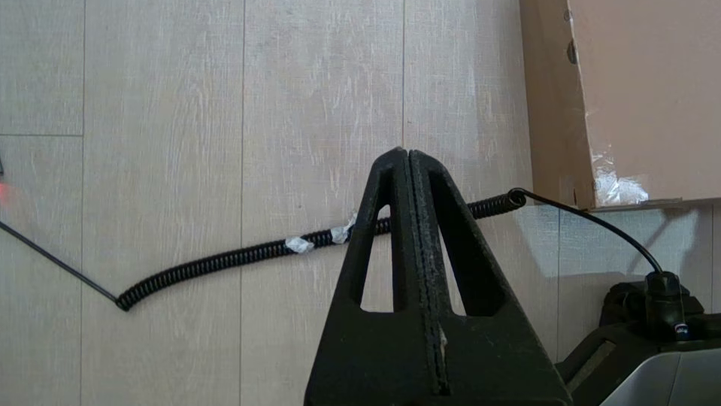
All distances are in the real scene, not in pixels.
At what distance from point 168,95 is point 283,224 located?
22.0 centimetres

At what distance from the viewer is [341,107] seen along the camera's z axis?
0.615m

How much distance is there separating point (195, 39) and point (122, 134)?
0.153 m

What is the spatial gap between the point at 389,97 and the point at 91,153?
38.7 cm

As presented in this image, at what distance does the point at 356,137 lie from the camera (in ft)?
2.023

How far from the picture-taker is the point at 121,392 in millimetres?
633

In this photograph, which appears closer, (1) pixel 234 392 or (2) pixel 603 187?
(2) pixel 603 187

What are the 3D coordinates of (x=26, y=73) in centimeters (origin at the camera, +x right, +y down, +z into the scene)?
(-42.6, -16.6, 61.3)

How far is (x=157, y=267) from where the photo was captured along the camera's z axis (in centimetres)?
62.5

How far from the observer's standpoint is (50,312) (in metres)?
0.631

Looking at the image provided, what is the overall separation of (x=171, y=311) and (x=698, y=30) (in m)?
0.686

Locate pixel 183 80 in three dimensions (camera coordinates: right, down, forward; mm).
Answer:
(-226, -156, 615)

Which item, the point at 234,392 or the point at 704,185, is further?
the point at 234,392

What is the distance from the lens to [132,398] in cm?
63.3

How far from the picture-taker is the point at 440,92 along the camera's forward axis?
614 millimetres

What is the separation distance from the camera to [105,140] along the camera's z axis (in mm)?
618
